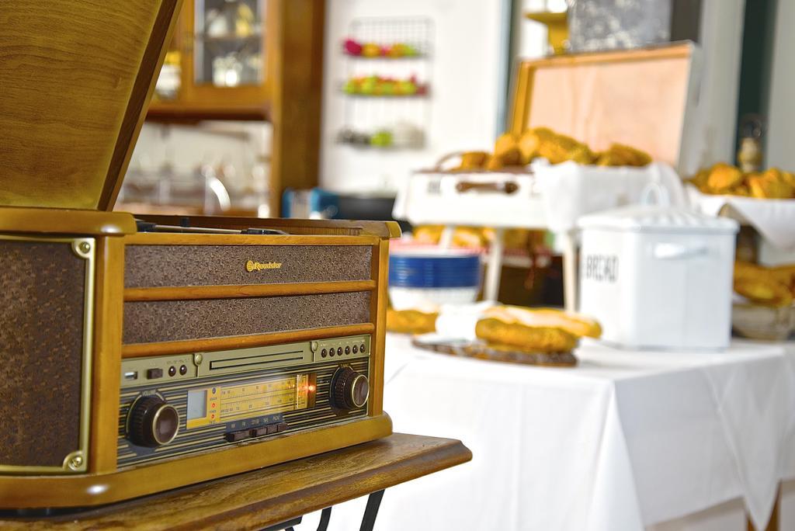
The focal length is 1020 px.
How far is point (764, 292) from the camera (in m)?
2.211
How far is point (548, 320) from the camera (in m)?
1.894
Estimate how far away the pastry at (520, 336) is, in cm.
169.6
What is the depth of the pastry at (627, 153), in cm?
235.4
